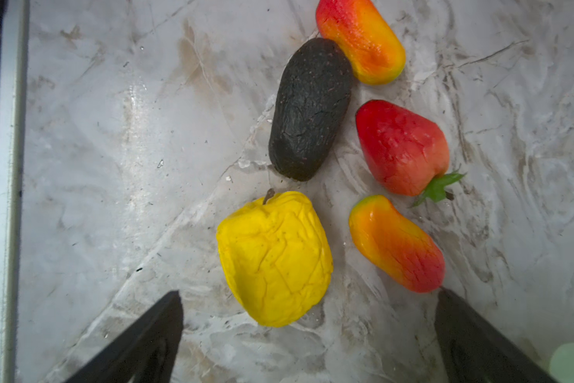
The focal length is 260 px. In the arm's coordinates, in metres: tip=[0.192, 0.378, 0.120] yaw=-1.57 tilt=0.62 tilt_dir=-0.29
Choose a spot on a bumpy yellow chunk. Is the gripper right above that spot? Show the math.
Bumpy yellow chunk: pixel (273, 247)
Where the gripper would land: (289, 266)
Offset right in the picture ≈ -0.009 m
Offset up in the picture ≈ 0.010 m
Picture right, in the arm's axes = (cos(yaw), sin(yaw)) = (cos(-1.57), sin(-1.57)) = (0.001, -1.000)
Picture up, in the arm's axes = (-sin(yaw), cos(yaw)) = (1.000, 0.001)
Move = offset right × picture right + offset up × picture up = -0.009 × (0.001, -1.000) + 0.010 × (1.000, 0.001) = (0.010, 0.009) m
Target = tip + move = (0.192, 0.378) + (0.010, 0.009) = (0.202, 0.387) m
Length of the move = √(0.010² + 0.009²) = 0.013 m
Lined up (within 0.02 m)? 0.013 < 0.02, so yes
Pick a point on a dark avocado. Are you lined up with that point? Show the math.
Dark avocado: pixel (317, 81)
Where the gripper would land: (289, 266)
Offset right in the picture ≈ 0.017 m
Offset up in the picture ≈ 0.100 m
Picture right, in the arm's axes = (cos(yaw), sin(yaw)) = (cos(-1.57), sin(-1.57)) = (0.001, -1.000)
Picture up, in the arm's axes = (-sin(yaw), cos(yaw)) = (1.000, 0.001)
Move = offset right × picture right + offset up × picture up = 0.017 × (0.001, -1.000) + 0.100 × (1.000, 0.001) = (0.100, -0.017) m
Target = tip + move = (0.192, 0.378) + (0.100, -0.017) = (0.292, 0.361) m
Length of the move = √(0.100² + (-0.017)²) = 0.101 m
Lined up (within 0.02 m)? 0.101 ≥ 0.02, so no
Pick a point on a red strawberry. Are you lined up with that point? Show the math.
Red strawberry: pixel (402, 140)
Where the gripper would land: (289, 266)
Offset right in the picture ≈ 0.078 m
Offset up in the picture ≈ 0.069 m
Picture right, in the arm's axes = (cos(yaw), sin(yaw)) = (cos(-1.57), sin(-1.57)) = (0.001, -1.000)
Picture up, in the arm's axes = (-sin(yaw), cos(yaw)) = (1.000, 0.001)
Move = offset right × picture right + offset up × picture up = 0.078 × (0.001, -1.000) + 0.069 × (1.000, 0.001) = (0.069, -0.078) m
Target = tip + move = (0.192, 0.378) + (0.069, -0.078) = (0.261, 0.300) m
Length of the move = √(0.069² + (-0.078)²) = 0.104 m
Lined up (within 0.02 m)? 0.104 ≥ 0.02, so no
